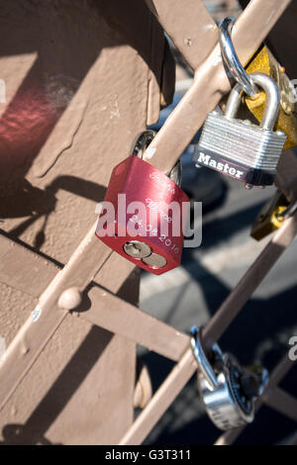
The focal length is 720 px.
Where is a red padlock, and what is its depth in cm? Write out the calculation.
Pixel: (144, 216)
Edges: (128, 157), (160, 273)
Span in the image = √((160 - 128)² + (273 - 157)²) = 120 px
Physical span ≈ 5.6 cm
Depth = focal length · physical span / span in the image = 720 · 5.6 / 120 = 33.6 cm
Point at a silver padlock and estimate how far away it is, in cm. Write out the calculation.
Pixel: (244, 139)
Edges: (229, 175), (268, 76)
Span in the image = √((268 - 229)² + (175 - 76)²) = 106 px
Physical span ≈ 4.9 cm
Depth = focal length · physical span / span in the image = 720 · 4.9 / 106 = 33.3 cm
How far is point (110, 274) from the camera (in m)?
0.466
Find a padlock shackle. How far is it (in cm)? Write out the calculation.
Pixel: (269, 100)
Edges: (228, 99), (279, 100)
Span in the image = √((279 - 228)² + (100 - 99)²) = 51 px
Physical span ≈ 2.4 cm
Depth = focal length · physical span / span in the image = 720 · 2.4 / 51 = 33.9 cm
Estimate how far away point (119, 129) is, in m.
0.421
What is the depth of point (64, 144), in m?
0.397
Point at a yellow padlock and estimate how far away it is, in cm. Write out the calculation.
Pixel: (270, 217)
Edges: (255, 239), (284, 196)
Span in the image = √((284 - 255)² + (239 - 196)²) = 52 px
Physical span ≈ 3.4 cm
Depth = focal length · physical span / span in the image = 720 · 3.4 / 52 = 47.1 cm
